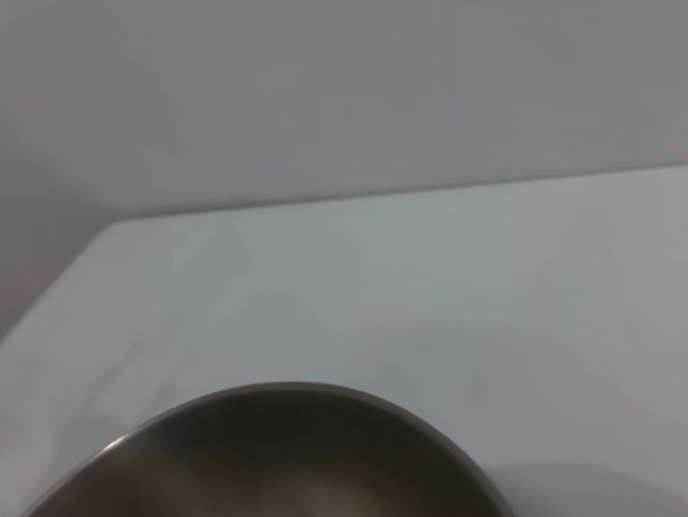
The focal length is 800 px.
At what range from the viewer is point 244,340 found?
1.738 feet

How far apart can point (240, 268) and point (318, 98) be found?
164mm

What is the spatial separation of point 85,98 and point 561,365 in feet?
1.402

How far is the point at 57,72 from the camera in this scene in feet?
1.979

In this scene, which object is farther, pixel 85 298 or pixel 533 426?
pixel 85 298

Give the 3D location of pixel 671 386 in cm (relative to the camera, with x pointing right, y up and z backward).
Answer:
(12.9, -5.1, -32.0)

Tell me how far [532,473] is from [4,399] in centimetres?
49.9

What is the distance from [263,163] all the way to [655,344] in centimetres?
33.5

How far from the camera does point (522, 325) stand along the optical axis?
39.2 cm

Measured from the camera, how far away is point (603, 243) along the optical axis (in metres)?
0.402

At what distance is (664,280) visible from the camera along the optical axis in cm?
36.2

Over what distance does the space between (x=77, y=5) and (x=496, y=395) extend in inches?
14.47

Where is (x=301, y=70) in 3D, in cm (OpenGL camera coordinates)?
(-2.6, 11.5, -48.8)

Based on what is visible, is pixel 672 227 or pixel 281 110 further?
pixel 281 110

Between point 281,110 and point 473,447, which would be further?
point 281,110

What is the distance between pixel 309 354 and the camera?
47.7 centimetres

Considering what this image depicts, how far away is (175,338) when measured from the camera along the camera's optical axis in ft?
1.919

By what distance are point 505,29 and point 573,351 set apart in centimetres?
16.0

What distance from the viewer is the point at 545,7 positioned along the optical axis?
0.375m

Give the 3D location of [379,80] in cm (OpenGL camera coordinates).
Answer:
(2.1, 10.4, -46.4)

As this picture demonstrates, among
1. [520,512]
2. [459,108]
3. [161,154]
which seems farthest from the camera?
[161,154]

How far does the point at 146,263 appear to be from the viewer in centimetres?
72.1

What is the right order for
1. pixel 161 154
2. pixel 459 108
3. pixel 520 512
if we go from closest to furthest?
pixel 520 512 → pixel 459 108 → pixel 161 154
